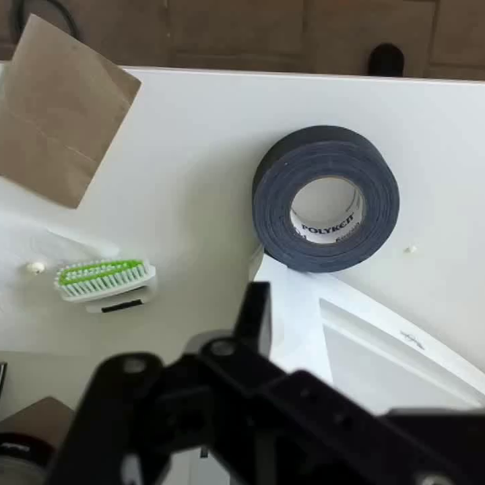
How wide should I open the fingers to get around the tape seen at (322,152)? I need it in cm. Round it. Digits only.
15
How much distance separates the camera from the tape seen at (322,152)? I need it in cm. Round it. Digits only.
48
